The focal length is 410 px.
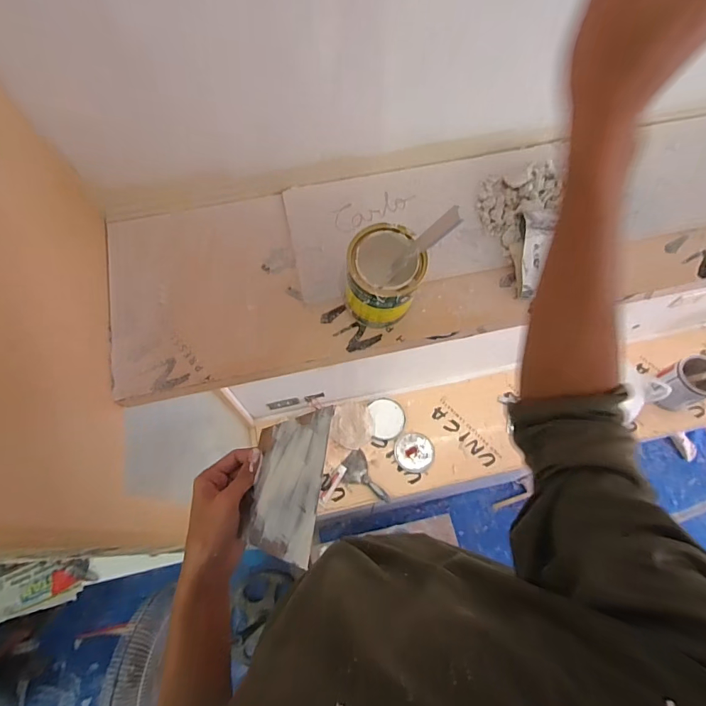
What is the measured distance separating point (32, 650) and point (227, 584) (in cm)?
248.8

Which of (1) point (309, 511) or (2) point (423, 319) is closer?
(1) point (309, 511)

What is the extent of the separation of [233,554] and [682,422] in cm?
196.4

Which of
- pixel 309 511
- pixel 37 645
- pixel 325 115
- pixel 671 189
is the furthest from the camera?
pixel 37 645

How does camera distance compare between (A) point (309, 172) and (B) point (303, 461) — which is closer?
(B) point (303, 461)

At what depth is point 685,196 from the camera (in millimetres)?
700

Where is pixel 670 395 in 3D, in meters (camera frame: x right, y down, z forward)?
(1.227, 0.164, 1.598)

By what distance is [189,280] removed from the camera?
0.672m

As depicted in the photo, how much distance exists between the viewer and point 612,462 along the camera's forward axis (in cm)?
30.3

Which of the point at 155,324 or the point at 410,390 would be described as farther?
the point at 410,390

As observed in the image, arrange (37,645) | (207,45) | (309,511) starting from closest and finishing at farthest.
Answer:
(309,511) < (207,45) < (37,645)

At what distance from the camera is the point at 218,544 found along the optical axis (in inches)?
15.30

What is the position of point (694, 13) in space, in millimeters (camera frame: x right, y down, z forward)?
(161, -160, 194)

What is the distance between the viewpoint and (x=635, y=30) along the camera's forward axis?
0.205 meters

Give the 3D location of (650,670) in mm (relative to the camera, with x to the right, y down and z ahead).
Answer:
(137, 147, 190)

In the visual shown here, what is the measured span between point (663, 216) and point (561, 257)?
0.573 meters

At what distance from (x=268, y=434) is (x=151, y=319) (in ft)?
1.072

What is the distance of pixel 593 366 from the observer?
0.332m

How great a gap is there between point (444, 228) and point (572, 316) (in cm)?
23.6

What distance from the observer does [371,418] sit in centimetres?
170.1

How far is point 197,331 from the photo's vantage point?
645 mm

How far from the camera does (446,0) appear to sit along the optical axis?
51.9 centimetres

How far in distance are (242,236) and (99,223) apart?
22.4cm
